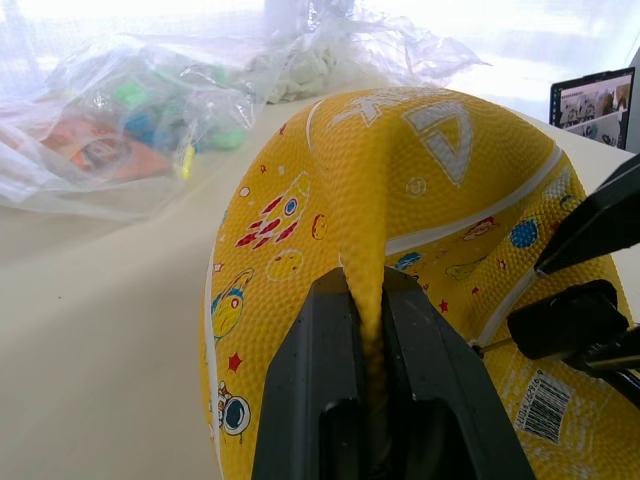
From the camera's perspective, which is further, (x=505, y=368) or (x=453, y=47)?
(x=453, y=47)

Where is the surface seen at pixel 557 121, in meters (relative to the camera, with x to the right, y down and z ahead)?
(0.466, -0.232, 0.772)

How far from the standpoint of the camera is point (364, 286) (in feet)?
0.239

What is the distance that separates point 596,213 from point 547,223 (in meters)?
0.022

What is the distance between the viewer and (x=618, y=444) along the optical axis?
0.135 meters

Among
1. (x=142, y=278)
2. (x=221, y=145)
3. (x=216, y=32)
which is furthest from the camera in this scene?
(x=216, y=32)

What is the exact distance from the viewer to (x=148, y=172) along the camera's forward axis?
318 millimetres

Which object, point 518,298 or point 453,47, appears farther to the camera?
point 453,47

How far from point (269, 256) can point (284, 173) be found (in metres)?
0.030

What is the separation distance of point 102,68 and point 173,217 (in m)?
0.220

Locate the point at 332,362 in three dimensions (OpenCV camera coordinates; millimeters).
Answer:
(2, 19, 61)

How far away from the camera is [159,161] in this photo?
33.2 centimetres

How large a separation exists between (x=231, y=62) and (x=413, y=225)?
440mm

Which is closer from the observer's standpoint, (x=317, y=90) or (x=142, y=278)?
(x=142, y=278)

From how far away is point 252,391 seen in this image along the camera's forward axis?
100 millimetres

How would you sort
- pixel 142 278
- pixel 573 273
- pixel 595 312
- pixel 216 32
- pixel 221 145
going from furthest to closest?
pixel 216 32 > pixel 221 145 > pixel 142 278 > pixel 573 273 > pixel 595 312

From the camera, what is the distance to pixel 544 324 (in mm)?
136

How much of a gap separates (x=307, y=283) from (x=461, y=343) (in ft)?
0.166

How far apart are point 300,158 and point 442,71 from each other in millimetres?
535

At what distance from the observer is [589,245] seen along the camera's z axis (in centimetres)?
13.3

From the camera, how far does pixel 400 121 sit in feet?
0.294

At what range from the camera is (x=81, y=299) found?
0.779 feet

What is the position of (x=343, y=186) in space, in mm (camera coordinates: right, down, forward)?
(5, -11, 81)
